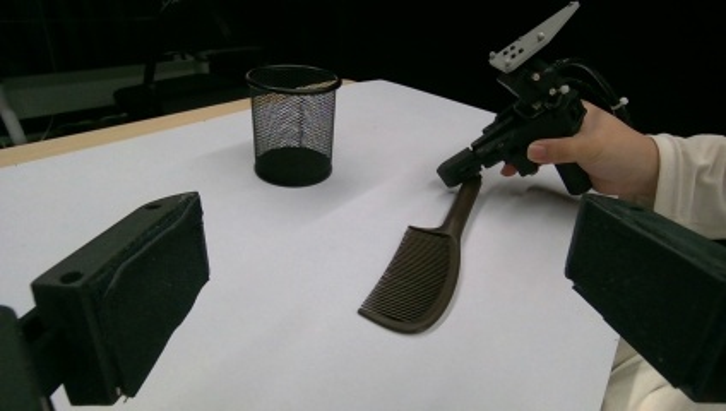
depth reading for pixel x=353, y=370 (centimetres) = 21.4
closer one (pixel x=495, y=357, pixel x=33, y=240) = pixel x=495, y=357
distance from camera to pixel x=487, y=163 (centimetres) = 36.4
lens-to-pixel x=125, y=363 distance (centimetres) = 6.6
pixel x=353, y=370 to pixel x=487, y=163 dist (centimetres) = 23.9
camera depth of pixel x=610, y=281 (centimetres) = 8.1
